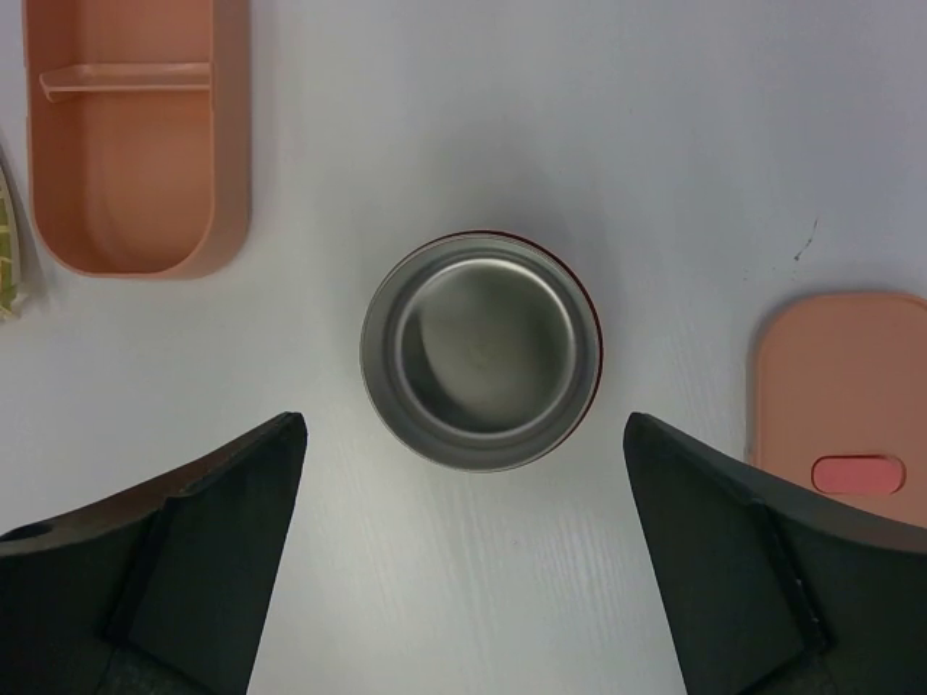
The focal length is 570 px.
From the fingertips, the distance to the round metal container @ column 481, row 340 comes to 16 centimeters.
